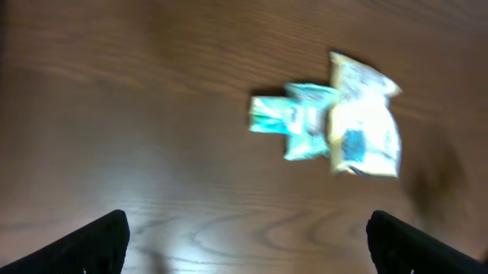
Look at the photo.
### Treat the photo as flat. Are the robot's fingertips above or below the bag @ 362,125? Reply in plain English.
The robot's fingertips appear below the bag @ 362,125 in the photo.

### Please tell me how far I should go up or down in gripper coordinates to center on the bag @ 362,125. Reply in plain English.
The gripper's vertical error to the bag @ 362,125, expressed in its own frame, is 8.7 cm down.

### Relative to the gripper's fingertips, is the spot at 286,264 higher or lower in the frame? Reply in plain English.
In the frame, the spot at 286,264 appears lower than the gripper's fingertips.

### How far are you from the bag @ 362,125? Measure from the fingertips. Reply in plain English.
The gap between the jaw tips and the bag @ 362,125 is about 36.6 cm.

